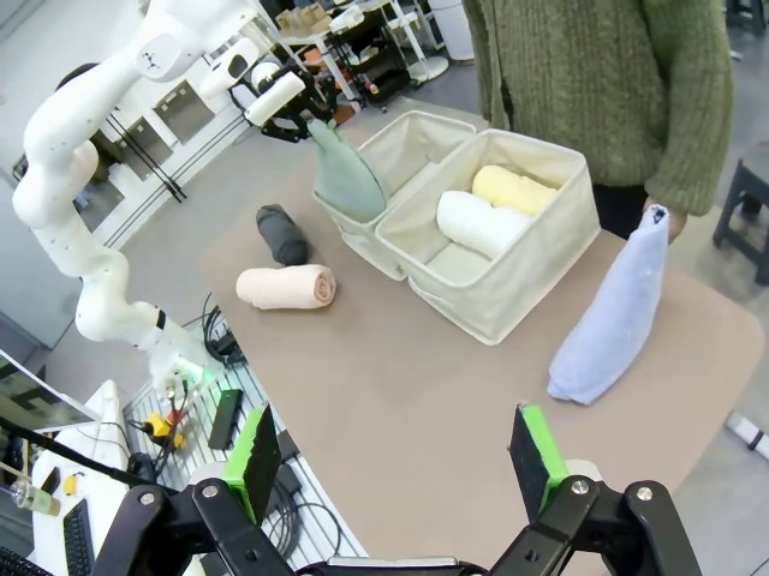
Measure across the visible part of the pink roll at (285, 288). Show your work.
True size: about 7.5 cm
Endpoints: (285, 268), (285, 307)
Size in the image = 307 - 268 = 39 px
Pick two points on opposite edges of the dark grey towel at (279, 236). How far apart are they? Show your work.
True size: about 7.5 cm
Endpoints: (268, 243), (299, 226)
Size in the image = sqrt((299 - 268)^2 + (243 - 226)^2) = 35 px
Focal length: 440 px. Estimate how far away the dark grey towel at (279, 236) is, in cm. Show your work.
Depth = focal length * true size / size in the image = 440 * 7.5 / 35 = 94.3 cm
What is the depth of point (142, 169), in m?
3.725
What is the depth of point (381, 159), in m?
0.865
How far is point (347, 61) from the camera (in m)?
2.857
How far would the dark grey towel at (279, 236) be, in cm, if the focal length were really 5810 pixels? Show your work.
Depth = focal length * true size / size in the image = 5810 * 7.5 / 35 = 1245.0 cm
